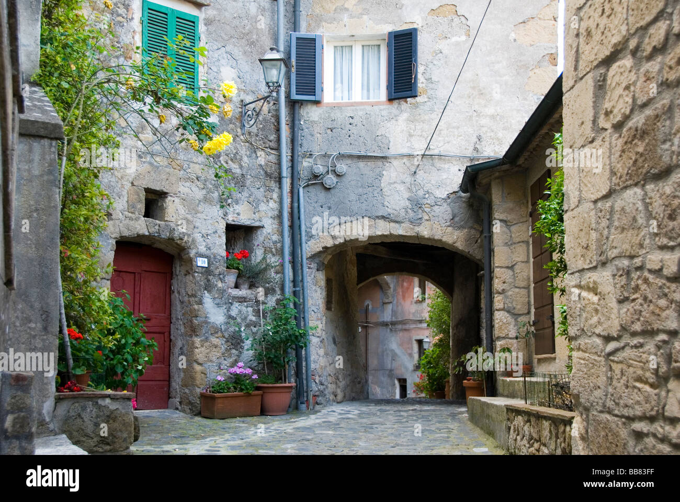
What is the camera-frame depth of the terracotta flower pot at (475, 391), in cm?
900.8
